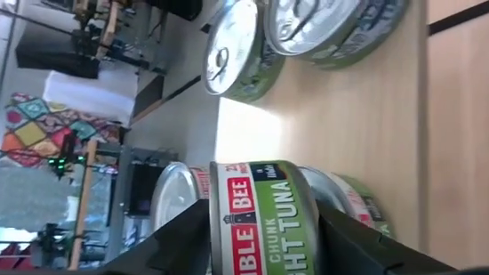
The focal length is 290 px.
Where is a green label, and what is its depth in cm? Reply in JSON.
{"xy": [265, 240], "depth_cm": 7.8}
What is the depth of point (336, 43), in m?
0.156
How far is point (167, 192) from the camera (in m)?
0.224
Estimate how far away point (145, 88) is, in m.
4.484
